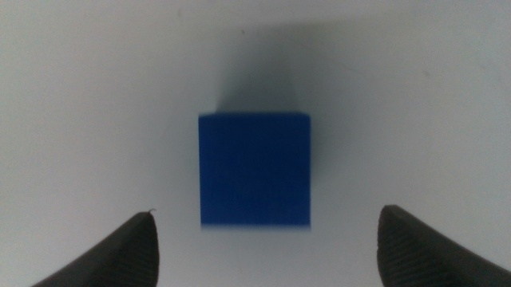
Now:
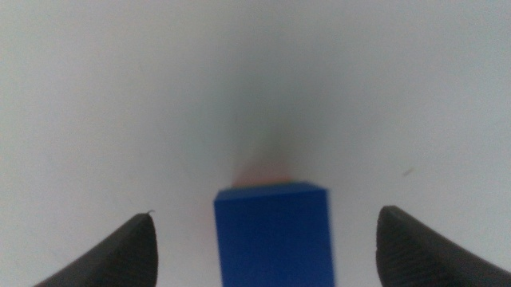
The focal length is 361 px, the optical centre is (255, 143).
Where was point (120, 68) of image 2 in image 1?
out of view
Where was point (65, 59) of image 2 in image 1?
out of view
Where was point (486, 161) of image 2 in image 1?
out of view
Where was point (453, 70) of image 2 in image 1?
out of view
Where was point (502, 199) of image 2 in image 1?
out of view
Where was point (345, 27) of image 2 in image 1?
out of view
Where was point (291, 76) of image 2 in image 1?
out of view
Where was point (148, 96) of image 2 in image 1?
out of view
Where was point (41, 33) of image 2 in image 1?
out of view
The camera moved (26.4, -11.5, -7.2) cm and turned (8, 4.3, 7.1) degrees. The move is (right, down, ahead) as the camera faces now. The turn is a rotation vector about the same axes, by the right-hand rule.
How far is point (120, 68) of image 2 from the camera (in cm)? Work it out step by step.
In image 1: out of view, so can't triangulate
Depth by eye ≈ 28.4 cm
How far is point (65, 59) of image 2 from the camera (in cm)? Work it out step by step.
In image 1: out of view, so can't triangulate
Depth by eye ≈ 28.1 cm
